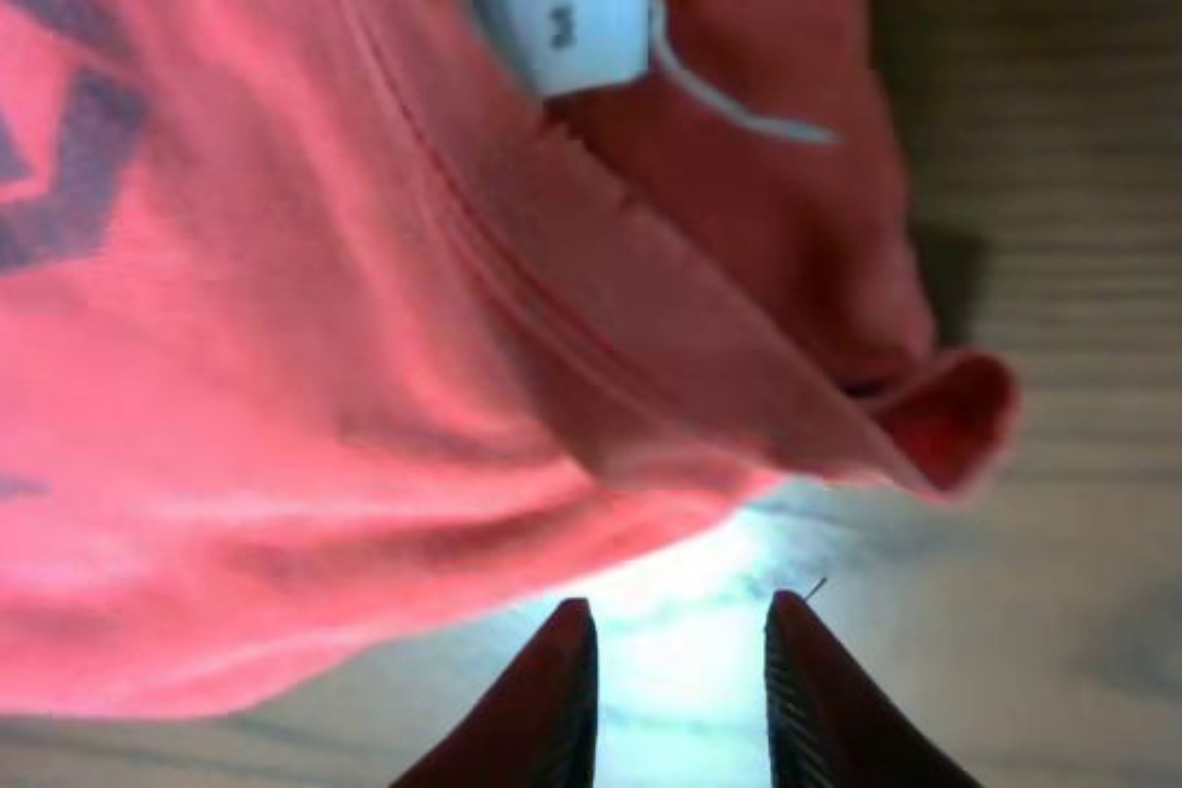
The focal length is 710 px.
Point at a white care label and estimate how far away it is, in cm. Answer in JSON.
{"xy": [574, 42], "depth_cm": 11.1}
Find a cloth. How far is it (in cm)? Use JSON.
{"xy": [355, 222], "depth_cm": 11.5}
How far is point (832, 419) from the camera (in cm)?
12.2
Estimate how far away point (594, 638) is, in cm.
9.3
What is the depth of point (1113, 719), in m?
0.169
